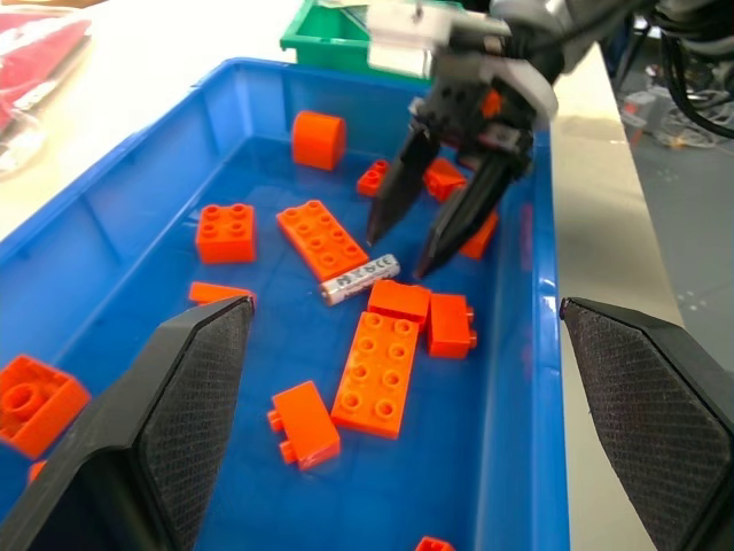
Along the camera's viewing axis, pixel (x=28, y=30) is 0.45m out.
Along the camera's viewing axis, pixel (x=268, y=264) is 0.26m out.
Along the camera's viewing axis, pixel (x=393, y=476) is 0.19m out.
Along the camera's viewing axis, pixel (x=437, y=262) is 0.23m out.
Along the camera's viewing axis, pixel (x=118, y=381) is 0.06m out.
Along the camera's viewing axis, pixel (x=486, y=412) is 0.20m out.
